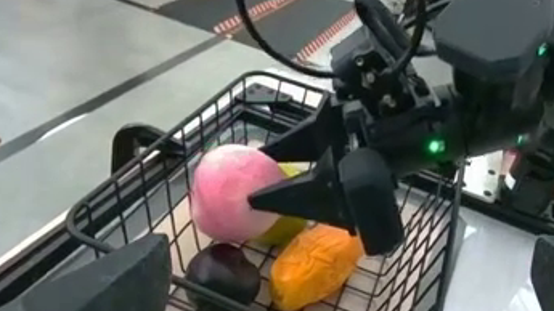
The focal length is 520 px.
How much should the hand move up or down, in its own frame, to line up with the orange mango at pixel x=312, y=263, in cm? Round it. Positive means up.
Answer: -16
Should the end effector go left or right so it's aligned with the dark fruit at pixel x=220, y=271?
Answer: left
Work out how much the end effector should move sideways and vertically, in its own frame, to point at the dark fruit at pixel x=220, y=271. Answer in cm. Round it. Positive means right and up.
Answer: [-8, -15]
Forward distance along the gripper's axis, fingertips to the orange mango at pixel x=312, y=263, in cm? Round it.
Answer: 27
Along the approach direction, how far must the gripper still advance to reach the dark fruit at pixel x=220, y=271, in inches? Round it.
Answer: 9
